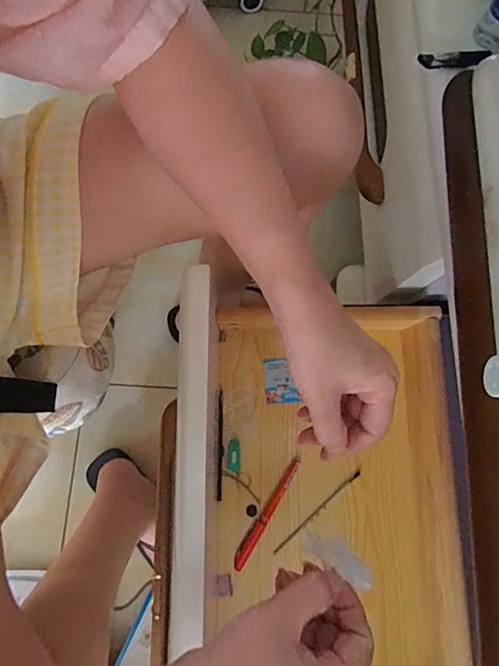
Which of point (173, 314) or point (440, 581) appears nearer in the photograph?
point (440, 581)

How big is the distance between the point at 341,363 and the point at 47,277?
0.882 ft

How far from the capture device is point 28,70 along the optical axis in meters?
0.239

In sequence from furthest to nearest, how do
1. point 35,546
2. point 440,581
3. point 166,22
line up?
1. point 35,546
2. point 440,581
3. point 166,22

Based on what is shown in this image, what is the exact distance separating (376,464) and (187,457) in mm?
255

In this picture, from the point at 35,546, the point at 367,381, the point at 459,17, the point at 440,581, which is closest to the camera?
the point at 367,381

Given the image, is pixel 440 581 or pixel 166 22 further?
pixel 440 581

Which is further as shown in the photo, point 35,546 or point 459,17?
point 35,546

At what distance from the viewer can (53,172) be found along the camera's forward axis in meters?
0.345

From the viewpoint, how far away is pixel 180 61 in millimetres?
247

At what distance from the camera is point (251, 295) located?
1.749 feet

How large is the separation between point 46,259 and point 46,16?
207 mm

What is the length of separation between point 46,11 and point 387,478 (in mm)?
523

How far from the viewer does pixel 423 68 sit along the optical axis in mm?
386

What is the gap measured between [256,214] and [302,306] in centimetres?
6.6

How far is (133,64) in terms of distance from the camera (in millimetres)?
250

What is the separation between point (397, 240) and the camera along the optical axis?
0.504 meters

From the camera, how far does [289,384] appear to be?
1.746ft

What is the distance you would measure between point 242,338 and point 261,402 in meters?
0.080

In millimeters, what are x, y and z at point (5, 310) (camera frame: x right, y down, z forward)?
(-212, -20, 375)

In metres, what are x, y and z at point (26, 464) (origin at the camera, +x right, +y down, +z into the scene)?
(-0.228, 0.134, 0.454)

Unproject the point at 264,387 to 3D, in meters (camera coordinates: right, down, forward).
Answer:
(0.018, 0.065, 0.537)

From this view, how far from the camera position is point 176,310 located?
0.710m
